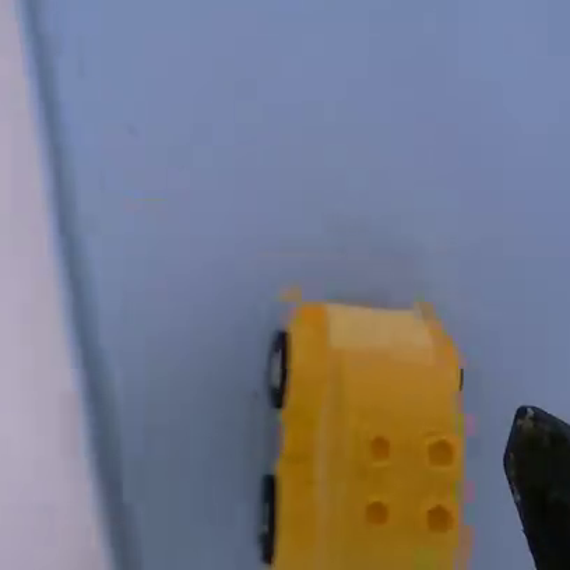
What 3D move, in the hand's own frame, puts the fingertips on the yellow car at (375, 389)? 35 millimeters to the right; 23 millimeters down; 40 millimeters forward.
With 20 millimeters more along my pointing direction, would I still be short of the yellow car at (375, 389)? Yes.
